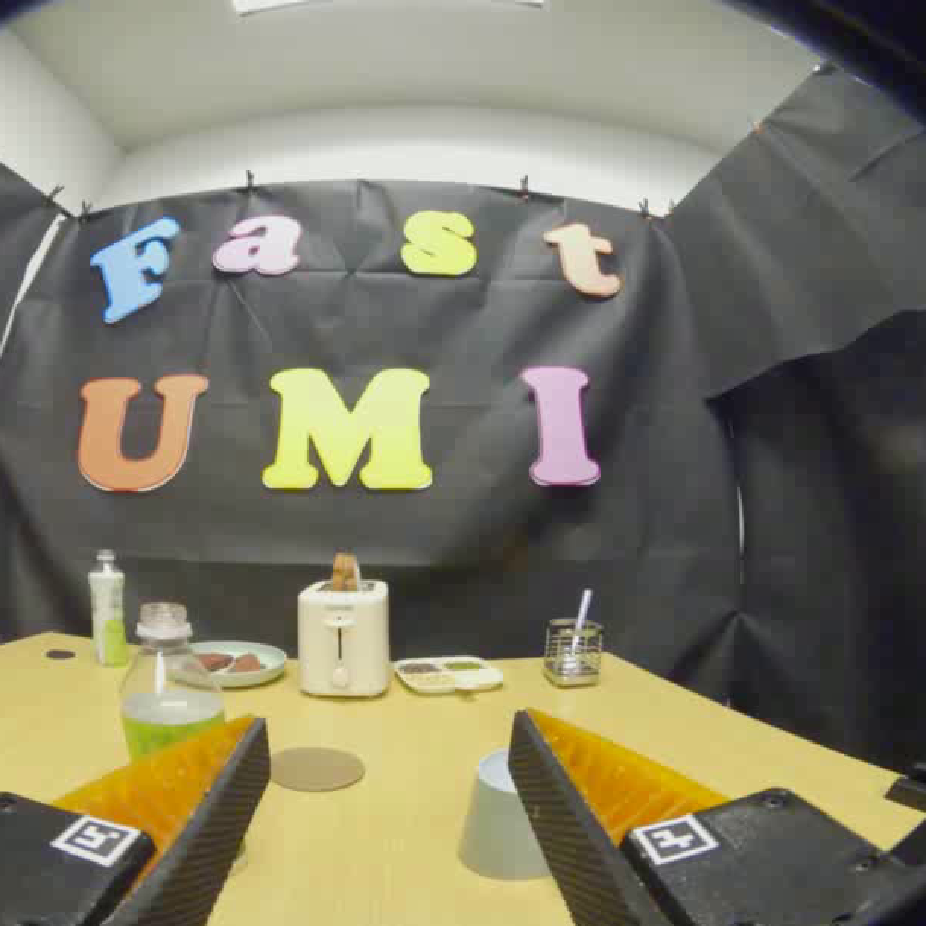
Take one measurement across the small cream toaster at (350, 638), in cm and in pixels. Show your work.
True span ≈ 12.7 cm
Edge pixels: (296, 640), (387, 637)
Span in pixels = √((387 - 296)² + (640 - 637)²) = 91 px
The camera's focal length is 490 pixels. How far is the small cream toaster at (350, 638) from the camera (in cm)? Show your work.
Distance from the camera = focal length · true span / span in pixels = 490 · 12.7 / 91 = 68.4 cm
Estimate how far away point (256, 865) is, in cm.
22.6
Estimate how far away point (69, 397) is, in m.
0.918
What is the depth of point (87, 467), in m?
0.915
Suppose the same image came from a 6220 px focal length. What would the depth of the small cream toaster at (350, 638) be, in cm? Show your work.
Distance from the camera = focal length · true span / span in pixels = 6220 · 12.7 / 91 = 868.1 cm
